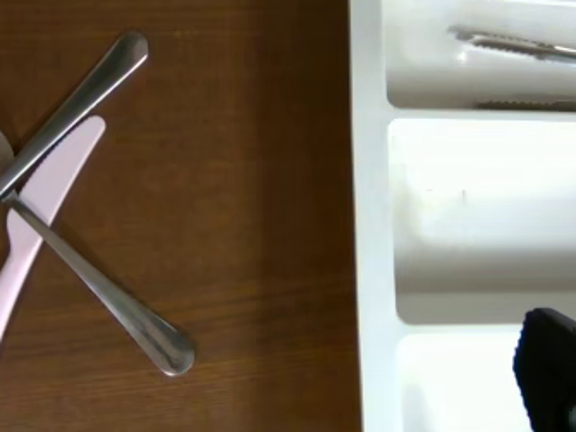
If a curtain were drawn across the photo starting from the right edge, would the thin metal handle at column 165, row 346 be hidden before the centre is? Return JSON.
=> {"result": "no"}
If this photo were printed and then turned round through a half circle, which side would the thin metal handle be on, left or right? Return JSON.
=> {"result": "right"}
